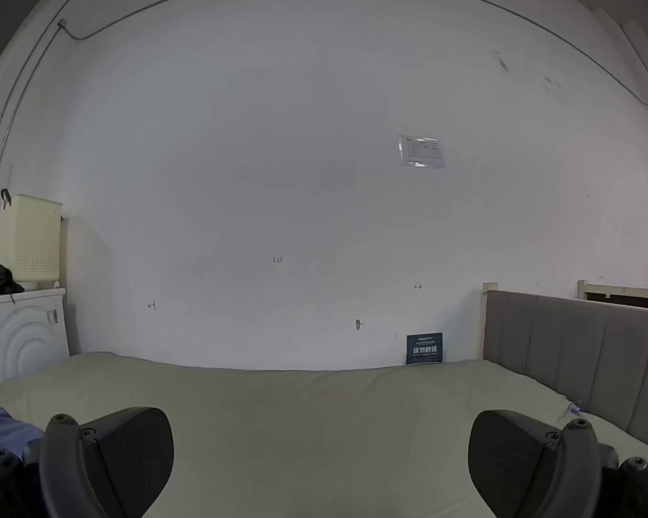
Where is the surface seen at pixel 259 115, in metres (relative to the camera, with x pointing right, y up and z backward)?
(-0.305, 0.694, -1.138)

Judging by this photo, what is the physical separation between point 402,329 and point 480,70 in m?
1.61

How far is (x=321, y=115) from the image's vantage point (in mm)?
1145

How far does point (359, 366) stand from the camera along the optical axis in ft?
3.57

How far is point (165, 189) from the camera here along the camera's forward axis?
1.11 m

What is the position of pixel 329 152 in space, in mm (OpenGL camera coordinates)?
(25, 479, -1136)

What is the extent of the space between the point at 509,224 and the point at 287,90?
4.242 feet

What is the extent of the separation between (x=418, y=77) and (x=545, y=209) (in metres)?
1.01

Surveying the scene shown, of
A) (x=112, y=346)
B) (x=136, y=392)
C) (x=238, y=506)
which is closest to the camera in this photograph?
(x=238, y=506)

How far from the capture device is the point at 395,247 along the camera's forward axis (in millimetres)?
1122

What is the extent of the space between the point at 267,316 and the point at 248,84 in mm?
1152

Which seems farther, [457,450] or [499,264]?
[499,264]

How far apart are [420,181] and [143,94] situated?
5.326ft

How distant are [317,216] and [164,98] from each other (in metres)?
1.12

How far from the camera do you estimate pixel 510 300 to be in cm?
85.2

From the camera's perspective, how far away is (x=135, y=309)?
3.549ft

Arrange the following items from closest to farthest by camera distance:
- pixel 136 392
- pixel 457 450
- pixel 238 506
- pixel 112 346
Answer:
pixel 238 506, pixel 457 450, pixel 136 392, pixel 112 346

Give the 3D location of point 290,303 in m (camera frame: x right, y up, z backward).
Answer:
(-0.142, -0.186, -1.098)

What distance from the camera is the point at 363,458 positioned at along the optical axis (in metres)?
0.45

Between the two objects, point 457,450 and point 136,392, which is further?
point 136,392

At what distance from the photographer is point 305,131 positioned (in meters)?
1.14

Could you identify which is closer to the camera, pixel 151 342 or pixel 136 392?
pixel 136 392

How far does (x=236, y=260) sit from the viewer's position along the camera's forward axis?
1103 mm
